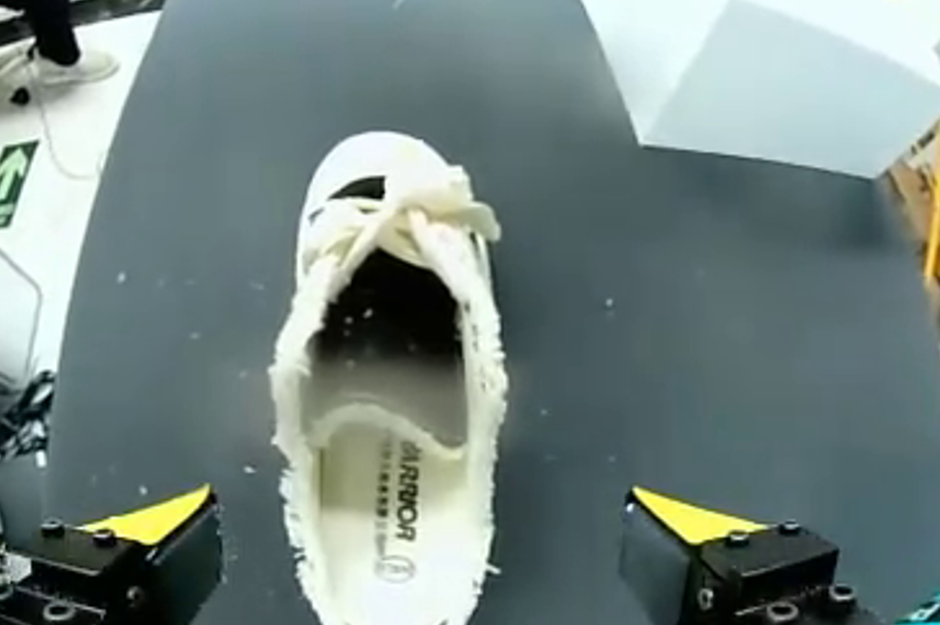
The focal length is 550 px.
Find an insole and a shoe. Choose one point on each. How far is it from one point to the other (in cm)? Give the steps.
Insole: pixel (398, 517), depth ≈ 22.2 cm
Shoe: pixel (386, 380), depth ≈ 20.7 cm
Gap in the image plane ≈ 6.2 cm
Depth gap = 22.2 - 20.7 = 1.5 cm
Total distance = √(gap in the image plane² + depth gap²) = √(6.2² + 1.5²) = 6.4 cm
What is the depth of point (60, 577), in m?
0.064
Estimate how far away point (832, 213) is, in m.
0.361
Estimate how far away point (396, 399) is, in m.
0.203
